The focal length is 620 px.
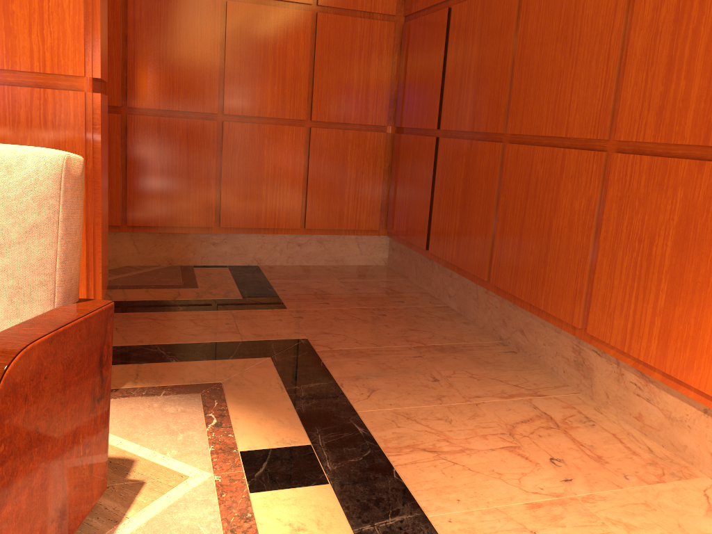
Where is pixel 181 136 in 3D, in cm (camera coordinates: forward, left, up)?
(423, 120, 73)

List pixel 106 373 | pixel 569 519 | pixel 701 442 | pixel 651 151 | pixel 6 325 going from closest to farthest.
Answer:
pixel 6 325
pixel 106 373
pixel 569 519
pixel 701 442
pixel 651 151

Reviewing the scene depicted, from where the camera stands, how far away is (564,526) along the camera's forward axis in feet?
5.75

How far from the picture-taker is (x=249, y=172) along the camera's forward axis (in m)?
4.42

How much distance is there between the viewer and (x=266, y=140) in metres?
4.41

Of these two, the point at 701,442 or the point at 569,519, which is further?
the point at 701,442

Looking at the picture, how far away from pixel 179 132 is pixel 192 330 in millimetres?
1668

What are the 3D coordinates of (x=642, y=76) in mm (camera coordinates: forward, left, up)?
(2305, -1073, 622)

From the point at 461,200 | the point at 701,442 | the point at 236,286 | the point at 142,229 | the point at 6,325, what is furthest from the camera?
the point at 142,229

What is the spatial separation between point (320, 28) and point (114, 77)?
1438 mm

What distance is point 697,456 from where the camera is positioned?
6.96 feet

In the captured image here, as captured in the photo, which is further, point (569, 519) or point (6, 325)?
point (569, 519)

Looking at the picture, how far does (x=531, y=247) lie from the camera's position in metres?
2.97

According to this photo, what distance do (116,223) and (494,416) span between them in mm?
2940

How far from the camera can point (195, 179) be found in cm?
431

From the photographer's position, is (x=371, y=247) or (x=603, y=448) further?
(x=371, y=247)

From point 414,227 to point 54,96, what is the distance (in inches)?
107

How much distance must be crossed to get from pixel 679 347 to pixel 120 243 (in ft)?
11.6

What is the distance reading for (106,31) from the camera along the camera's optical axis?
2.28 metres

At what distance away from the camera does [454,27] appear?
3764 millimetres

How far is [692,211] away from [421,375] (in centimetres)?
129

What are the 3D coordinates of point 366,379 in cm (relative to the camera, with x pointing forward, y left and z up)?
(267, -4, -60)

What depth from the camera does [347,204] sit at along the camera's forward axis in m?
4.69
